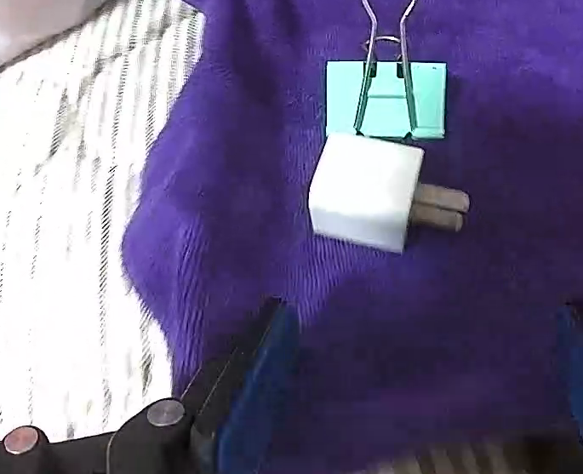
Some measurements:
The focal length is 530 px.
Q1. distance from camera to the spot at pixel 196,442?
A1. Approximately 0.080 m

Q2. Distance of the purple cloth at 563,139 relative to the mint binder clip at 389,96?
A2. Approximately 0.067 m

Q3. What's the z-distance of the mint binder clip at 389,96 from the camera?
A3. Approximately 0.170 m

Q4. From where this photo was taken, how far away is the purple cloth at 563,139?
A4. Approximately 0.170 m

